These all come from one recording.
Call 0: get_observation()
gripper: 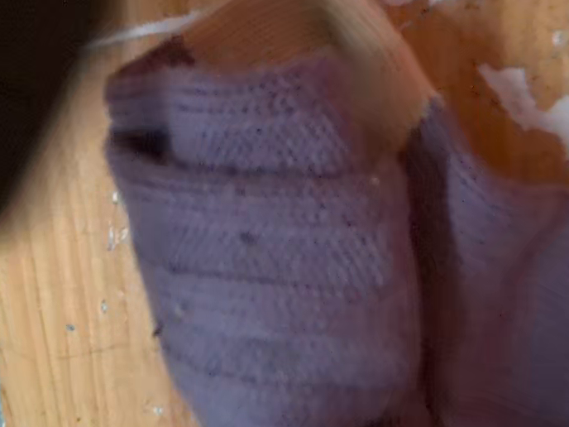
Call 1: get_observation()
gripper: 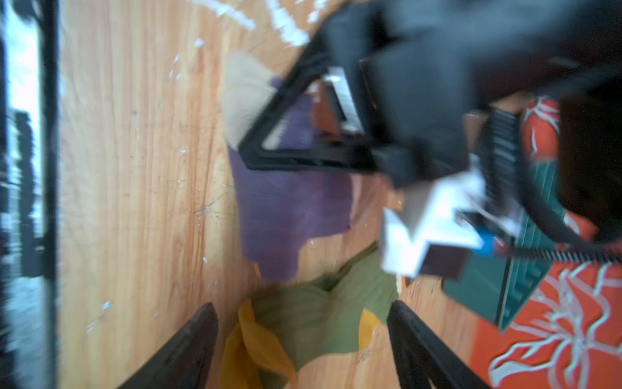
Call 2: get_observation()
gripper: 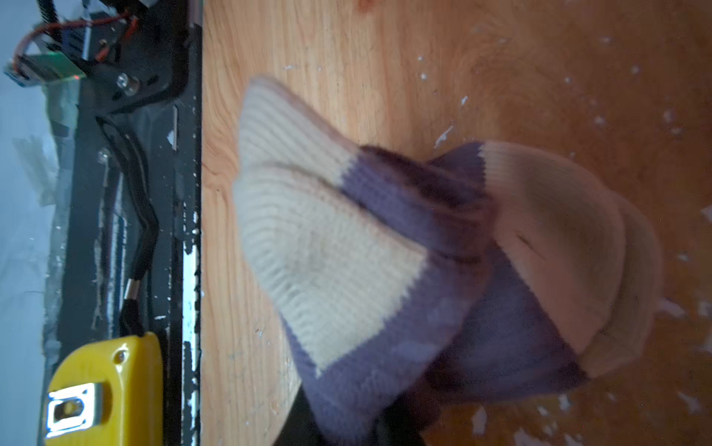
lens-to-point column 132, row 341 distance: 131 mm
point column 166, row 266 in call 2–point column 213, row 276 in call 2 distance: 41 mm
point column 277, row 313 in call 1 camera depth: 179 mm
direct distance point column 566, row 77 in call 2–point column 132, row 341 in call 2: 237 mm
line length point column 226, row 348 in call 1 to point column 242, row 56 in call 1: 190 mm
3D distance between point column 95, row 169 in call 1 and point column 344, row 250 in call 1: 201 mm
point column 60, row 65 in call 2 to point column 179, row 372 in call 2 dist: 249 mm
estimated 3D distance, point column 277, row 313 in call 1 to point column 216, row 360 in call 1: 54 mm
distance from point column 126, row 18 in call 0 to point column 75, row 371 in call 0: 84 mm
